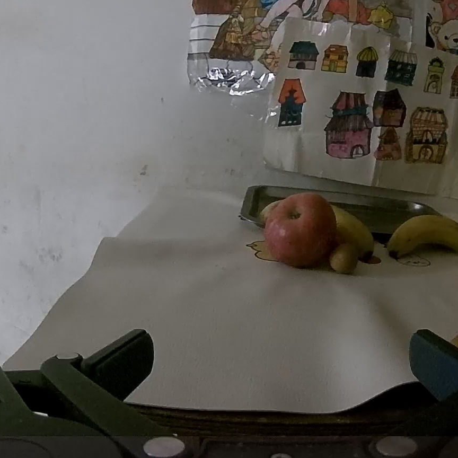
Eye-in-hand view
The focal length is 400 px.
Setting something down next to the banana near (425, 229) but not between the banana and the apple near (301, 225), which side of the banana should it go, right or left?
Right
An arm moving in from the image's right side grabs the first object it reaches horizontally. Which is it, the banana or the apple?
The banana
